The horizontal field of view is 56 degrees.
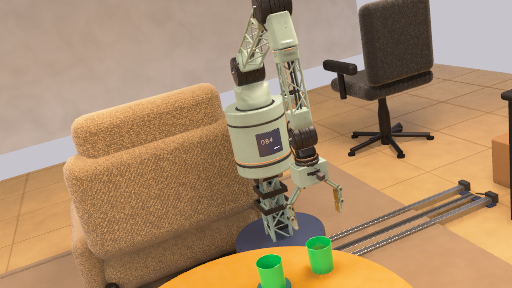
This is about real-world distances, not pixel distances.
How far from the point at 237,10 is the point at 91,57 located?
2211mm

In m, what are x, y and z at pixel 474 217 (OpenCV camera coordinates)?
(1.301, 0.438, 2.863)

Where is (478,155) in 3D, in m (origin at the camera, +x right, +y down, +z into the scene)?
(1.680, 0.087, 3.632)

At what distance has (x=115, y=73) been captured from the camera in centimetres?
675.8

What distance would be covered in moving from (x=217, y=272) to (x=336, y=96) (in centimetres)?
422.3

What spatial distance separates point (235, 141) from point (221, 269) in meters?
0.619

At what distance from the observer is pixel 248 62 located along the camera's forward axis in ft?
6.886

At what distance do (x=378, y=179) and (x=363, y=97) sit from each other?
0.649m

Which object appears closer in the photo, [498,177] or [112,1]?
[498,177]

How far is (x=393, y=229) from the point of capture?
286.4 cm

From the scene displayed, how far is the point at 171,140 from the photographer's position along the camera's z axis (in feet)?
8.281

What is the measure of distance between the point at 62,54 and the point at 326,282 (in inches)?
224.50

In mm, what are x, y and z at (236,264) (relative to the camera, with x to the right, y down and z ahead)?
(-84, 519, 2072)

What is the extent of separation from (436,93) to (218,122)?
11.367 ft

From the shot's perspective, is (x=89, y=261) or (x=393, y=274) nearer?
(x=393, y=274)

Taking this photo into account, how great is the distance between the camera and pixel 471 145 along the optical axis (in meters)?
3.824

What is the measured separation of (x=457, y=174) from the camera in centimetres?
341.3

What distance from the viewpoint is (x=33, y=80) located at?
252.09 inches

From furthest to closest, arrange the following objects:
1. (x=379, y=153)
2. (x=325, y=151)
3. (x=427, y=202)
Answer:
(x=325, y=151), (x=379, y=153), (x=427, y=202)

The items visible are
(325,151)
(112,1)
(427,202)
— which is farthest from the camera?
(112,1)

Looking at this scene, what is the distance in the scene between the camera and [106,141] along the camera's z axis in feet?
7.940

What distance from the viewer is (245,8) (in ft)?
23.626

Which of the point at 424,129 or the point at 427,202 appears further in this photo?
the point at 424,129
